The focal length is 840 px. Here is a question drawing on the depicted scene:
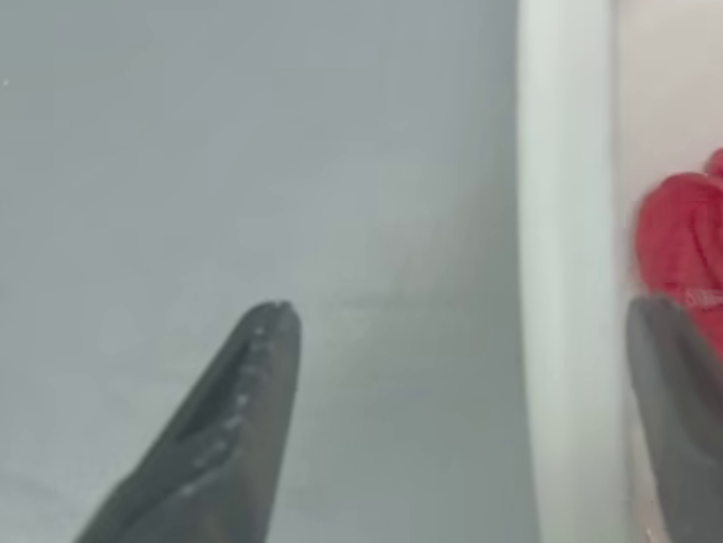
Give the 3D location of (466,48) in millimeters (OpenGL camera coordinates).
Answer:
(35, 74, -274)

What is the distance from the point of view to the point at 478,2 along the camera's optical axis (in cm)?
27.3

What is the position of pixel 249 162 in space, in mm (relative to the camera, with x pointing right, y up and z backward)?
(-37, 37, -289)

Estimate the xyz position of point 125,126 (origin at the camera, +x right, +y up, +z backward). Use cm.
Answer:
(-7.9, 4.9, -29.7)

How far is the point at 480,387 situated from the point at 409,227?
0.058 meters

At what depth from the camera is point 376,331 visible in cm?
28.1

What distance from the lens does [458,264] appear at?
27.5cm

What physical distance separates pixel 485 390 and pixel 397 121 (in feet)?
0.308

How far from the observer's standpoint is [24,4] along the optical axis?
0.995 ft

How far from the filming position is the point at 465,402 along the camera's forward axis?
0.275 meters

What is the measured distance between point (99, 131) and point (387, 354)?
0.406ft

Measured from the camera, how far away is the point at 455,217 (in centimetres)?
27.5

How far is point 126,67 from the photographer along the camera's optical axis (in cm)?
29.7

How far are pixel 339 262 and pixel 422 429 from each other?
0.204ft

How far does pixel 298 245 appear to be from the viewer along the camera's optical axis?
0.285m

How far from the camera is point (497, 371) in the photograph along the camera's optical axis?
272 mm
